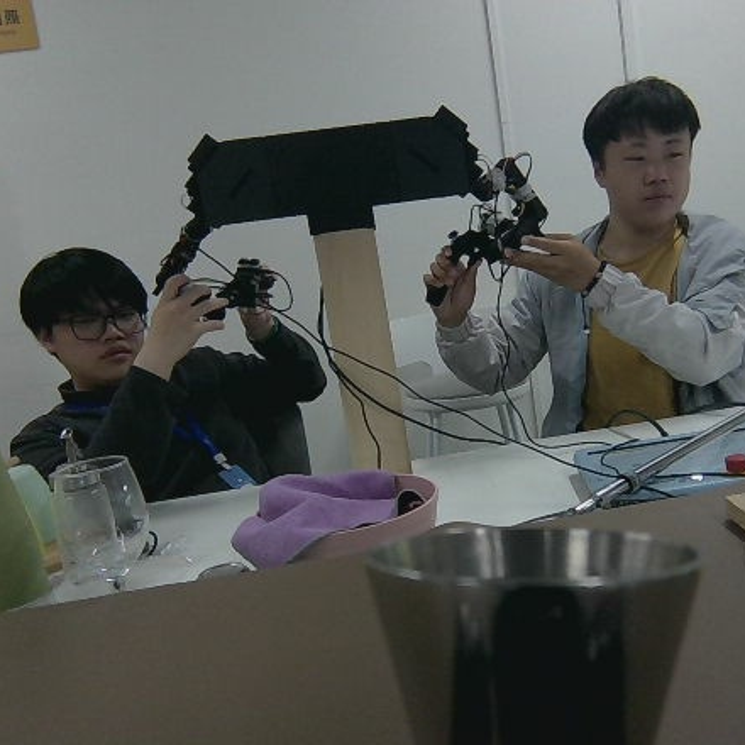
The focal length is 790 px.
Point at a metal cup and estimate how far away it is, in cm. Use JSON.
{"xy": [534, 635], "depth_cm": 20.6}
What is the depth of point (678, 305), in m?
1.314
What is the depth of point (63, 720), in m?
0.460
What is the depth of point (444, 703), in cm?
22.1
